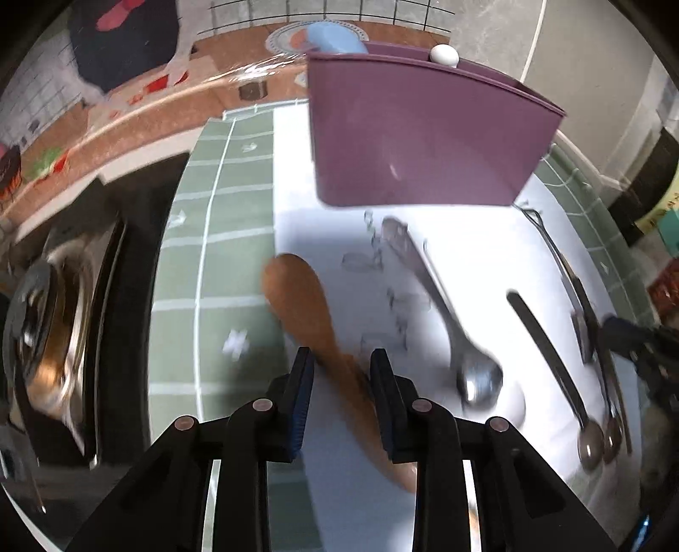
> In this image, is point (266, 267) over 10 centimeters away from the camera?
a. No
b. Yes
b.
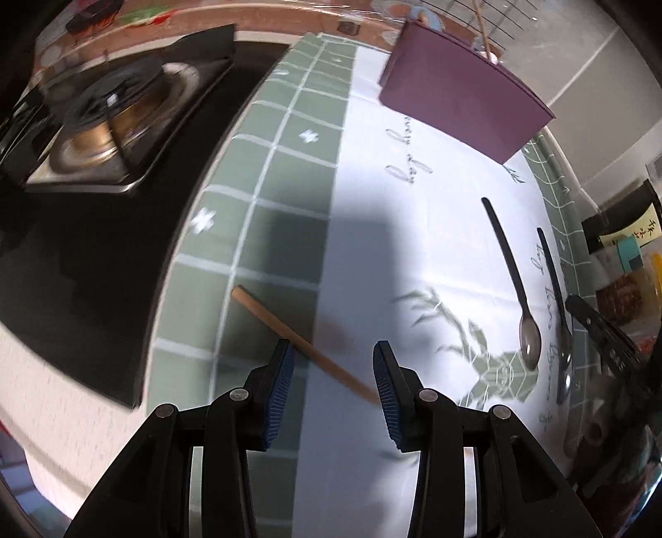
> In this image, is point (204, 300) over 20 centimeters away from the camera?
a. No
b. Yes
a.
